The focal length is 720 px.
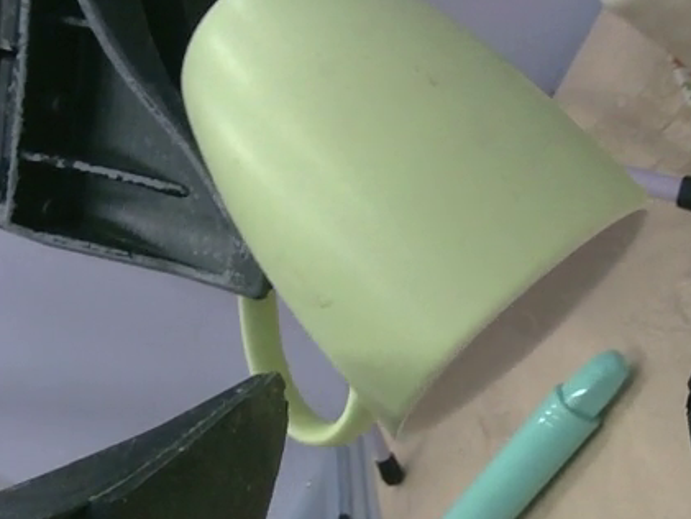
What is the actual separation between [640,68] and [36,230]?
412mm

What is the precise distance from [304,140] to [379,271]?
30mm

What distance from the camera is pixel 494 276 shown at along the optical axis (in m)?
0.128

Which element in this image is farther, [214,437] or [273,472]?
[273,472]

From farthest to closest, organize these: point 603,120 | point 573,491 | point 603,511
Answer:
1. point 603,120
2. point 573,491
3. point 603,511

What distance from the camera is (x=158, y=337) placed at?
775mm

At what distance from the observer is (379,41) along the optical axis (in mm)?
149

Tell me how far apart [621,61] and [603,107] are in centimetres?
3.8

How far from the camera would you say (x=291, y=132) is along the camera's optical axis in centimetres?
14.5

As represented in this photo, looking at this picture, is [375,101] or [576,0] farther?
[576,0]

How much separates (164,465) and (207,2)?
0.181m

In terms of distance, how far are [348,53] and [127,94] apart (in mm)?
97

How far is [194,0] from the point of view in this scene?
23.7cm

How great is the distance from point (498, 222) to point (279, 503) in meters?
0.799

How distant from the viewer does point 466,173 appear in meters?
0.137

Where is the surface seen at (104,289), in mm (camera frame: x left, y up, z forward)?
(228, -31, 750)

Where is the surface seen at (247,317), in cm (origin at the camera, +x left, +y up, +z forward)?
(2.7, -1.7, 21.1)

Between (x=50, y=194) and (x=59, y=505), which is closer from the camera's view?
(x=59, y=505)

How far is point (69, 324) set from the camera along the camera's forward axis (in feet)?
2.504

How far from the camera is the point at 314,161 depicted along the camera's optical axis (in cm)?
14.2

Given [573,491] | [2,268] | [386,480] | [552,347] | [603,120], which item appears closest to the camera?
[573,491]

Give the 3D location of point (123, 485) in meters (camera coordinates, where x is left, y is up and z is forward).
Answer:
(0.026, -0.027, 0.092)

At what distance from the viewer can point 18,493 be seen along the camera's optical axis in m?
0.093
